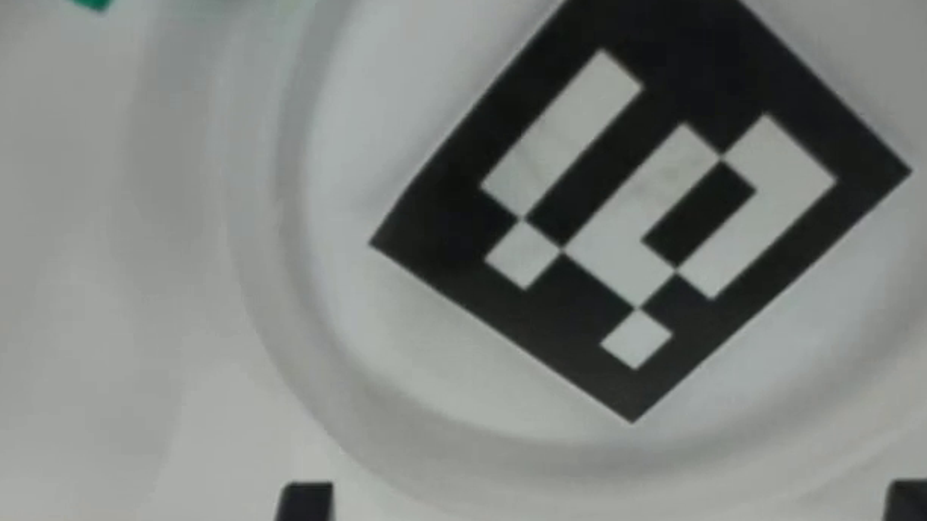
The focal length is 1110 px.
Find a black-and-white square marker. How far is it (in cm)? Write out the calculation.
Location: (659, 170)
Opposite edges: (493, 328), (780, 41)
Apparent span = √((780 − 493)² + (328 − 41)²) = 406 px
Actual span ≈ 5.6 cm
Distance = focal length × actual span / apparent span = 1110 × 5.6 / 406 = 15.3 cm
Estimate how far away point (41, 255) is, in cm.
15.6
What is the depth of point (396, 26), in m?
0.14
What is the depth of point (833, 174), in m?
0.16
